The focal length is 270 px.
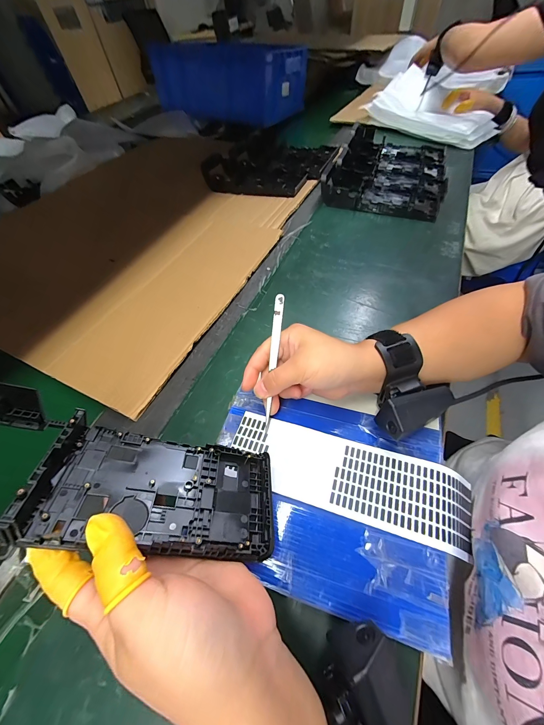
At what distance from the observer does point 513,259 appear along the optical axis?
0.83 meters

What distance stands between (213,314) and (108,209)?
0.65 meters

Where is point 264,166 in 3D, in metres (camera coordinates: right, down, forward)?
(-0.017, -0.459, 0.640)

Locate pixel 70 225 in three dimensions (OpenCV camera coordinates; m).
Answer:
(-0.533, -0.362, 0.722)

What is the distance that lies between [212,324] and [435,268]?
34.6cm

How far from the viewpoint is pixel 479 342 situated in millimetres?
250

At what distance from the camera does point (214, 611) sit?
0.416 ft

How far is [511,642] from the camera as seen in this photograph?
6.16 inches

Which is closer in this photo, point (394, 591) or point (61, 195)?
point (394, 591)

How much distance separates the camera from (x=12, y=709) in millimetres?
186

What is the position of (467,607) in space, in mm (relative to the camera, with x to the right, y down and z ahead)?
(154, 193, 215)

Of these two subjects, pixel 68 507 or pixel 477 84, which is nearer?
pixel 68 507

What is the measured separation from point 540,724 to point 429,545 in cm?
8.6

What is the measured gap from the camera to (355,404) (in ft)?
0.94

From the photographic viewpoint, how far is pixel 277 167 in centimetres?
62.8

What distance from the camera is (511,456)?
0.21 m

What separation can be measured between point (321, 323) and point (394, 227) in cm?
28.6

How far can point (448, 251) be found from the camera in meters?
0.44

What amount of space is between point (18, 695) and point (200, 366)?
11.12 inches

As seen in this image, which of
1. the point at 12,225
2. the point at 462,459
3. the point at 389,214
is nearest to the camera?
the point at 462,459

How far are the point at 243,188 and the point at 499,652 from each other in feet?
2.37

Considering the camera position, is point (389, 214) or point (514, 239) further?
point (514, 239)

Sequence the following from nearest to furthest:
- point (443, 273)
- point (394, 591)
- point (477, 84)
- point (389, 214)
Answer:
point (394, 591), point (443, 273), point (389, 214), point (477, 84)
